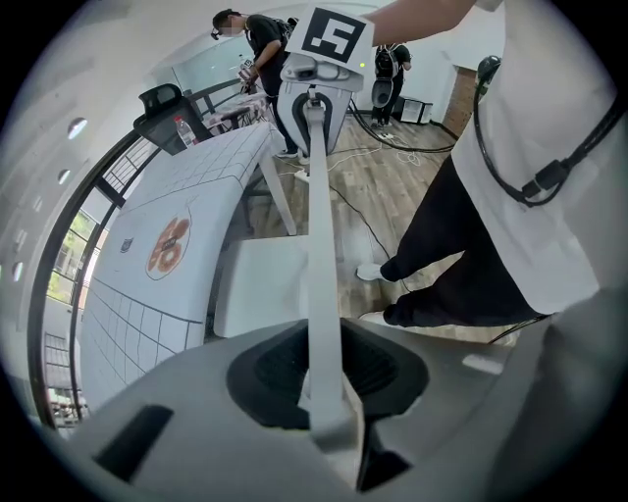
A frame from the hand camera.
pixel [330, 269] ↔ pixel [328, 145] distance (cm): 20
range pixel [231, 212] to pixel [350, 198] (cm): 113
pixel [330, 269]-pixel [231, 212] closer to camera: pixel [330, 269]
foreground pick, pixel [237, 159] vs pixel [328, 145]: pixel [328, 145]
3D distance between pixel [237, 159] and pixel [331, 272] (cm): 41
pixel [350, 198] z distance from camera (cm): 124
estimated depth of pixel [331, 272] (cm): 10
